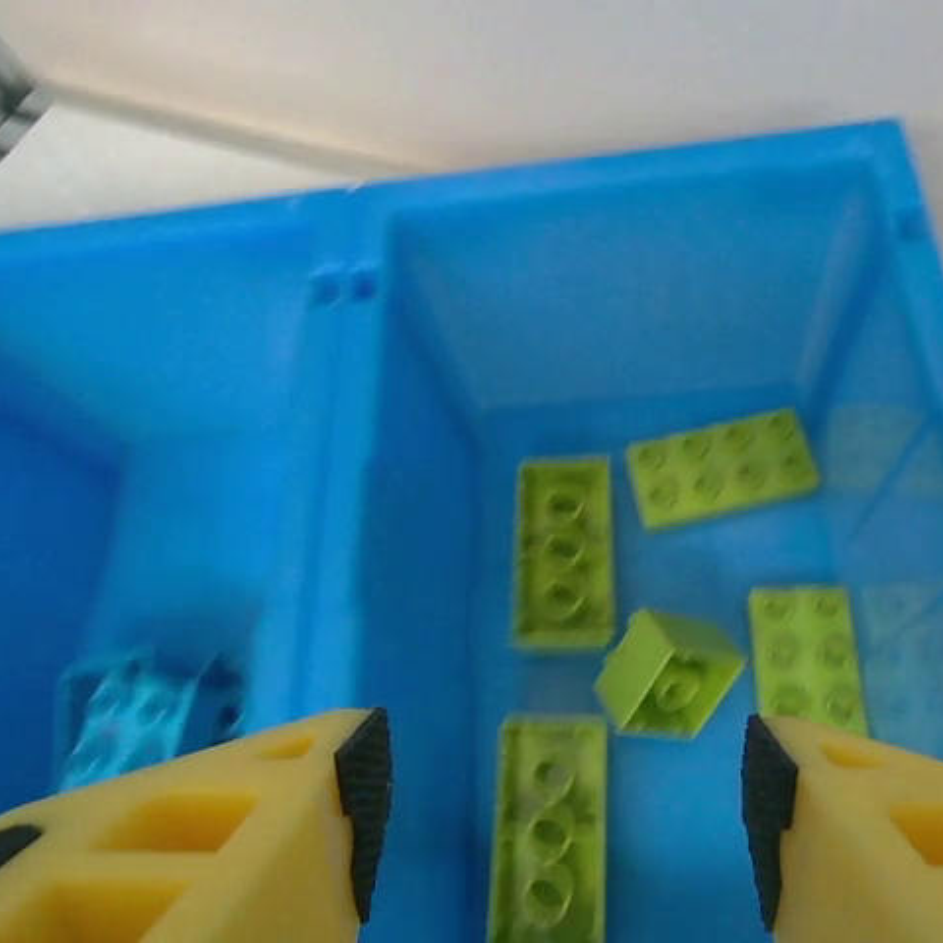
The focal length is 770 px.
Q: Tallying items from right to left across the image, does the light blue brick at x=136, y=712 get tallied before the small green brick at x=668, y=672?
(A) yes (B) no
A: B
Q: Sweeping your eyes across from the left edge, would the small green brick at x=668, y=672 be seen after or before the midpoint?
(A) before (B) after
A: B
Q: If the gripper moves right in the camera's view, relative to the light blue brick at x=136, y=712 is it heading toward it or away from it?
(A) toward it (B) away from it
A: B
